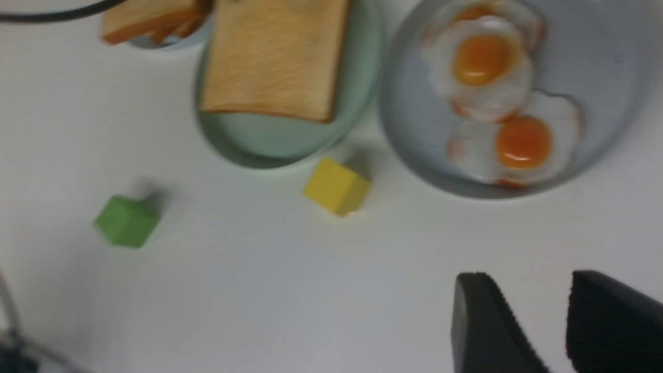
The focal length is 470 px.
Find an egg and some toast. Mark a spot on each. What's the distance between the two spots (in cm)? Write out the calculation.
Egg: at (514, 153), depth ≈ 32.8 cm
Toast: at (277, 42), depth ≈ 39.0 cm
Gap across the image ≈ 19.9 cm
Depth gap = 39.0 − 32.8 = 6.2 cm
Straight-line distance = √(gap across the image² + depth gap²) = √(19.9² + 6.2²) = 20.8 cm
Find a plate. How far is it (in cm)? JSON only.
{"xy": [594, 66], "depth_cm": 32.8}
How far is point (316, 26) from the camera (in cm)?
38.6
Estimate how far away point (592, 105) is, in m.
0.32
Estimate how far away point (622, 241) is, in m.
0.30
